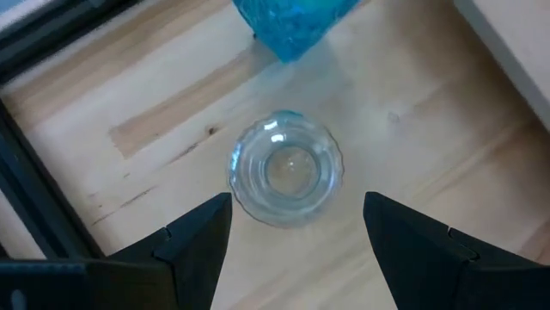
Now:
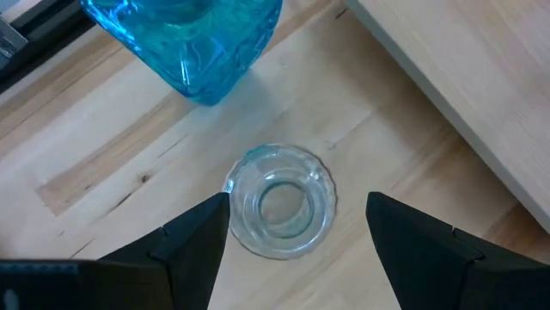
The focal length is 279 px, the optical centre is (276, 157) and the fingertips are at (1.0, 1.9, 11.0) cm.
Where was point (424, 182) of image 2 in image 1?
[484, 166]
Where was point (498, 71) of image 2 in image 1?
out of view
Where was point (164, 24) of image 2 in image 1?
out of view
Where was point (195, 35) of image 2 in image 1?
out of view
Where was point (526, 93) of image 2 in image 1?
out of view
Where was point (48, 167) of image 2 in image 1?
[122, 110]
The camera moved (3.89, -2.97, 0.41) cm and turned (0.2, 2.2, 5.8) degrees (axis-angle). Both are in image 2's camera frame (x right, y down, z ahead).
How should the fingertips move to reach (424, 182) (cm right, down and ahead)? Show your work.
Match in image 1: (484, 166)
Lens distortion: small
With the camera's turn undone = (484, 166) rotated by (-0.2, -2.2, -5.8) degrees = (468, 147)
Parallax in x = 468 - 424 = 44 px
Pixels from centre = 468 - 276 = 192 px
Depth = (focal length × move right - pixels from centre × move ahead) / parallax = (279 × 3.89 - 192 × 0.41) / 44 = (1085.31 - 78.72) / 44 = 1006.59 / 44 = 22.9 cm
Right of the camera = (x - centre x) × depth / focal length = (424 - 276) × 22.9 / 279 = 12.1 cm
Down from the camera = (y - centre y) × depth / focal length = (182 - 157) × 22.9 / 279 = 2.1 cm
Offset = (right, down, depth) - fingertips = (12.1, 2.1, 22.9) - (1.0, 1.9, 11.0) = (11.1, 0.2, 11.9) cm
Between the fingers? no
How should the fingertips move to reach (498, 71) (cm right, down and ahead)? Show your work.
Match in image 1: out of view, so can't triangulate
Depth by eye ≈ 18.3 cm
Right of the camera ≈ 14.7 cm
Down from the camera ≈ -5.7 cm
Offset = (right, down, depth) - fingertips = (14.7, -5.7, 18.3) - (1.0, 1.9, 11.0) = (13.7, -7.6, 7.3) cm
Between the fingers? no
